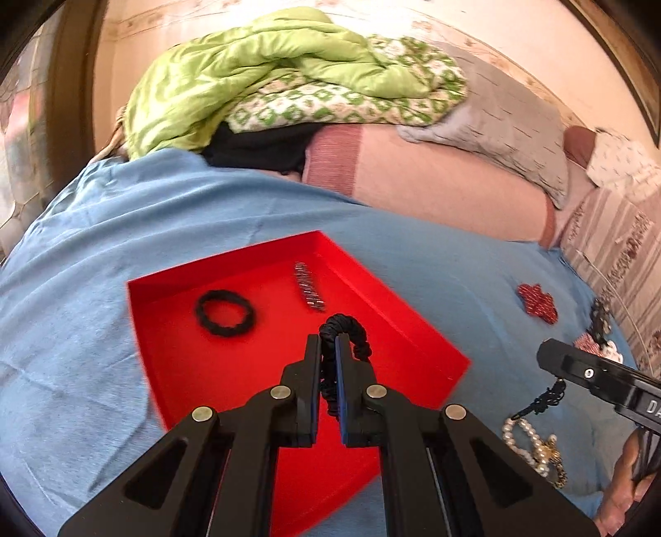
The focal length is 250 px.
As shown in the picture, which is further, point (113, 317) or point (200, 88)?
point (200, 88)

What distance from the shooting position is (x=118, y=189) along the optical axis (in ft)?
1.12

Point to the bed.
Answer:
(103, 231)

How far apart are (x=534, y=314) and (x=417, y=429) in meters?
0.42

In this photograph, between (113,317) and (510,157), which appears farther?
(510,157)

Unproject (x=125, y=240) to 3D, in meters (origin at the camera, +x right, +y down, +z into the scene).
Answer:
(-0.267, -0.047, 0.253)

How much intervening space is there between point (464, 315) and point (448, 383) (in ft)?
0.40

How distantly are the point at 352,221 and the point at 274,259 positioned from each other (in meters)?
0.19

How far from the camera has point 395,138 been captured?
0.49 m

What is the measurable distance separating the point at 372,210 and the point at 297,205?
0.519 feet

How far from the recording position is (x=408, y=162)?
0.50 metres

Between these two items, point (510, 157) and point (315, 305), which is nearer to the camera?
point (315, 305)

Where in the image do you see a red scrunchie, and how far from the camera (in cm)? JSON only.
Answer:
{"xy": [537, 302], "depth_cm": 32.7}

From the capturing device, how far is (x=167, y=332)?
19.1cm

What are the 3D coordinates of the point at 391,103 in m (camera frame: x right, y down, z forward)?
(0.138, -0.378, 0.450)

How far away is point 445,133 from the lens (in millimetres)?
464

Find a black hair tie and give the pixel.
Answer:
(224, 312)

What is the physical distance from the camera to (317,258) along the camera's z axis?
1.067ft

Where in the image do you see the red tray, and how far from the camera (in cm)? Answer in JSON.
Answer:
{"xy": [413, 331], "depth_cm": 24.5}

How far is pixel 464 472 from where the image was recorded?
41 mm

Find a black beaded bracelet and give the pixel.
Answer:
(345,331)

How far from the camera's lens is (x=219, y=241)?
0.31 metres
